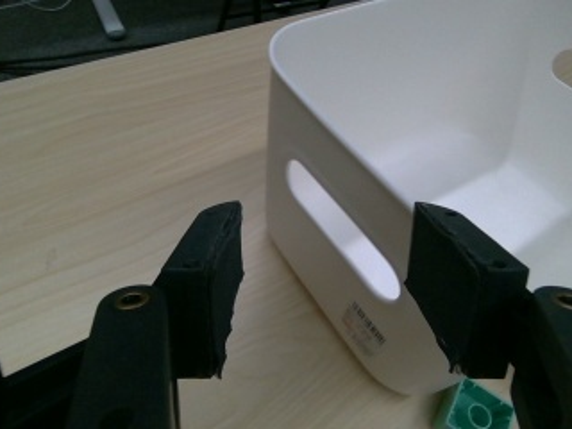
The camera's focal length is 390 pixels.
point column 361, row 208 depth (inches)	6.2
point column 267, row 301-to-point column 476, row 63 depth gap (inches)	2.1
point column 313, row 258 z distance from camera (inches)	8.8
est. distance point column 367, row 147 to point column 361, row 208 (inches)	7.1
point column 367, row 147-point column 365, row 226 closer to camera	point column 365, row 226
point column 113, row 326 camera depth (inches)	2.5
